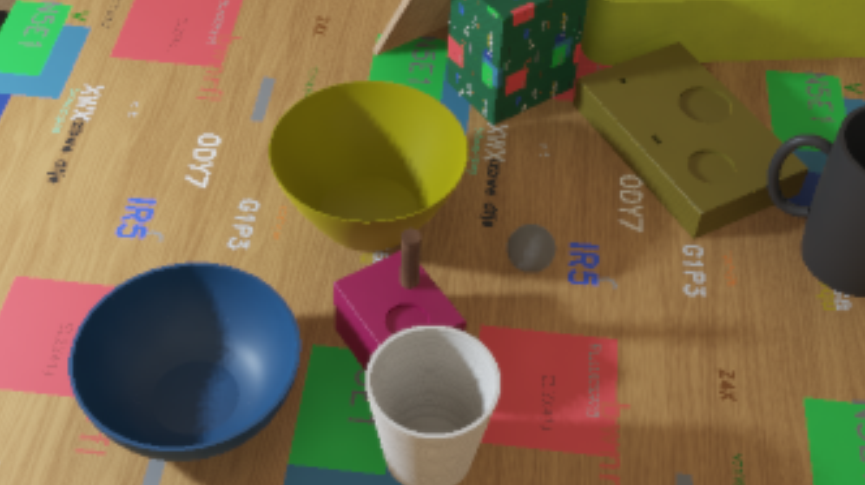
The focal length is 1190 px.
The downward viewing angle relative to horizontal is 49 degrees.
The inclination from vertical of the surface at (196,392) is 90 degrees.
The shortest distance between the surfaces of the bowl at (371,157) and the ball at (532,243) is 60 mm.
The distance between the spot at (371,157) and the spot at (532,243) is 175 mm.
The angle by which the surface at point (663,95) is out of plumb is 89 degrees.
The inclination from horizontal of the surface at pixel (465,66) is 90 degrees.
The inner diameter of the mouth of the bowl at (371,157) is 158 mm.
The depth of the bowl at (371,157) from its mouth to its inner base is 77 mm.
